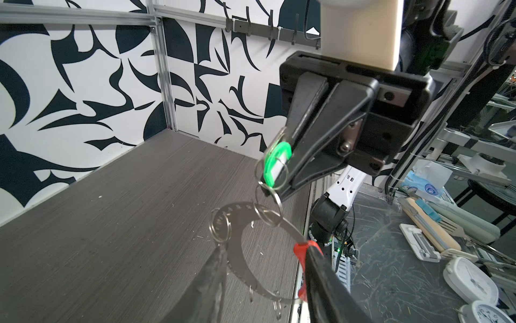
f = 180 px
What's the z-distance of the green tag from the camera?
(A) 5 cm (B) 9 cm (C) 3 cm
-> (B) 9 cm
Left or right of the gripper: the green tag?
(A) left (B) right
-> (B) right
